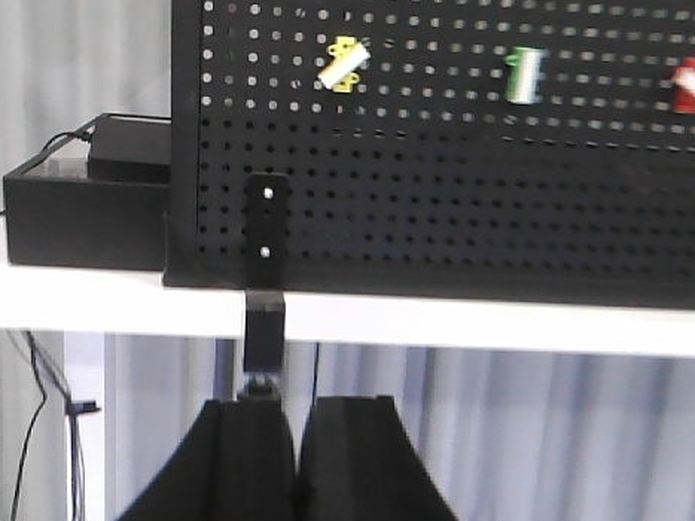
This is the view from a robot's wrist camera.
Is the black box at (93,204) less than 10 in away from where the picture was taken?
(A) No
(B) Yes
A
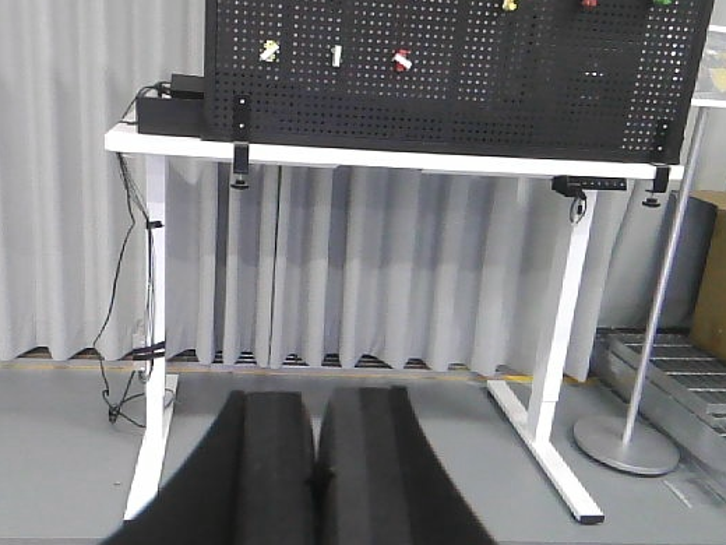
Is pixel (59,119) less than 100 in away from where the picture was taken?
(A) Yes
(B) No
A
